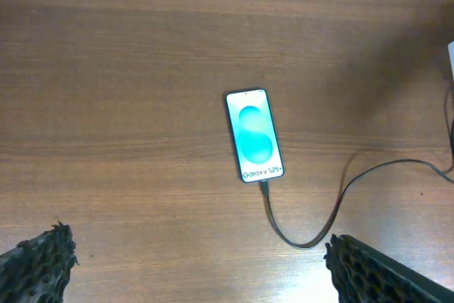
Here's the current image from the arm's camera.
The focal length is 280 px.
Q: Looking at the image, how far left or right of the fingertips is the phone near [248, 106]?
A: Maybe 7.6 centimeters right.
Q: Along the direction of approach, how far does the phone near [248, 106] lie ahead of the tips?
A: 40.4 centimeters in the pointing direction.
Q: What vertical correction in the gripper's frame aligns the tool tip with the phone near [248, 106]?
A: Move the gripper 7.8 centimeters down.
